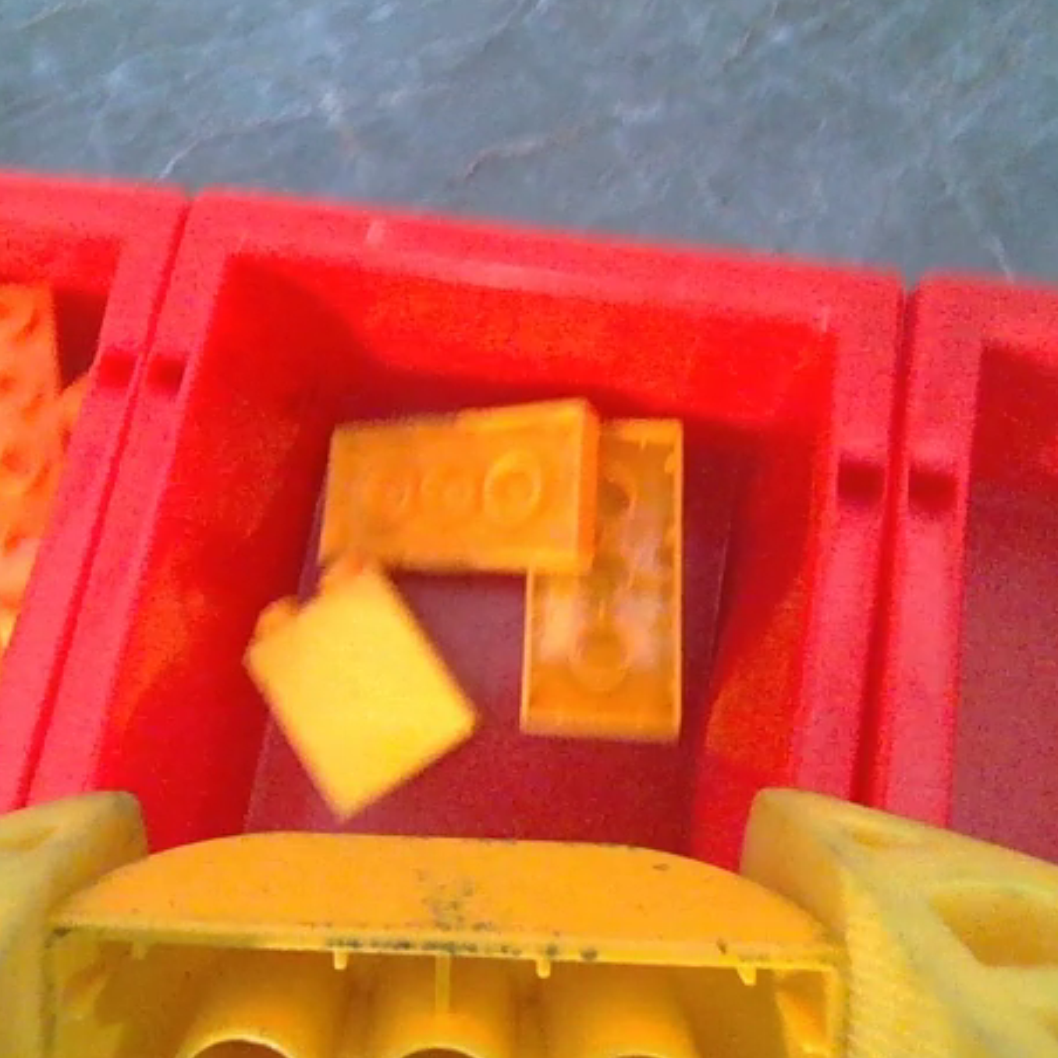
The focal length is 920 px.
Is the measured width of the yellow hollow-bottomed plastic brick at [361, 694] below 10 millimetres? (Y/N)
N
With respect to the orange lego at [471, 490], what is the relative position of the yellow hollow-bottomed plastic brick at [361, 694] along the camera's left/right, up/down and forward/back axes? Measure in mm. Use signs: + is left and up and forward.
22, -40, -11
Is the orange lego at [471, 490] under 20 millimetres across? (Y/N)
N
